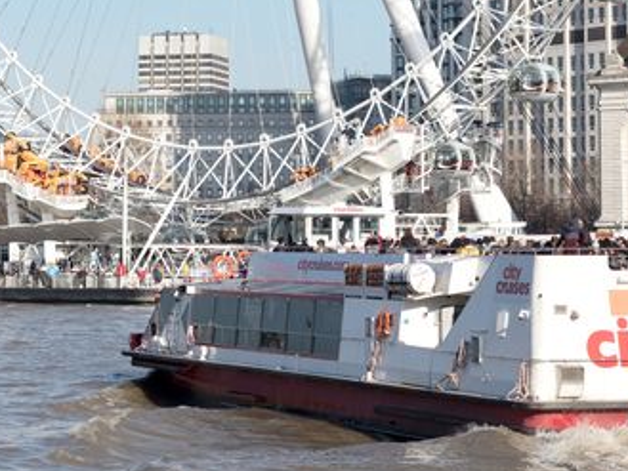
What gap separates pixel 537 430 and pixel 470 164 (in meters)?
49.7

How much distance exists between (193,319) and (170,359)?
33.8 inches

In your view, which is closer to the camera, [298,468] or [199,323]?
[298,468]

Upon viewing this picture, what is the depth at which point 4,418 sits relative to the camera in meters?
38.7

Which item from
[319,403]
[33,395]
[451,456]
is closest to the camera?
[451,456]

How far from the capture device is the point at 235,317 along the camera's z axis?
131 ft

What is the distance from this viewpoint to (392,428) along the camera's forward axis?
33627 millimetres

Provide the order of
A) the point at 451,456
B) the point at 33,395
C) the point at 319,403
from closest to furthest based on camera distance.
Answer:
1. the point at 451,456
2. the point at 319,403
3. the point at 33,395

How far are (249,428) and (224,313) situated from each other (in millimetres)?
4734

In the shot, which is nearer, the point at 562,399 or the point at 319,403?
the point at 562,399

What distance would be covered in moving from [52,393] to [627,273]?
51.6 feet

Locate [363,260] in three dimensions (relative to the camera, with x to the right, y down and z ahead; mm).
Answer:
(804, 402, 36153)

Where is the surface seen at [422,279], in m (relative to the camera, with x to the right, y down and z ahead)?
(1.64, 0.66, 33.56)

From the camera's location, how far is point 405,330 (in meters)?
34.3

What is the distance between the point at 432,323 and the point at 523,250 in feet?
10.0

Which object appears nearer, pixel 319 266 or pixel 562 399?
pixel 562 399

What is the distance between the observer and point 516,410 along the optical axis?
30.4 meters

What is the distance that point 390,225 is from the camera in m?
62.1

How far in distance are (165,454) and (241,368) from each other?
5778mm

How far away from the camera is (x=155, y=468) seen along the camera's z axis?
1214 inches

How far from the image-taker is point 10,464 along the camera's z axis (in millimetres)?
32304

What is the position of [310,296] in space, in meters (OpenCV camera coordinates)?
(-0.06, 1.02, 37.28)

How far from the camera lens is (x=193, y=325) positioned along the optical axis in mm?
41385
